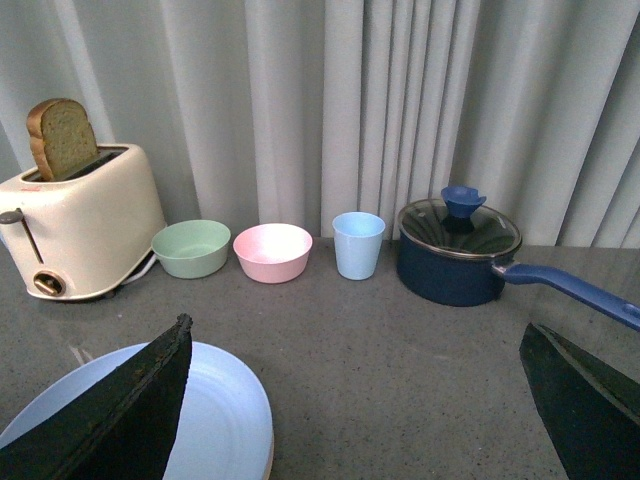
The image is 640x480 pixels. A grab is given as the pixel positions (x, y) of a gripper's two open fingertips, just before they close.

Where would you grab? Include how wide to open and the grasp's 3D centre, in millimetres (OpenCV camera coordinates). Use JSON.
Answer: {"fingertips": [[326, 249], [388, 253]], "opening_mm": 87, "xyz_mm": [52, 9, 560]}

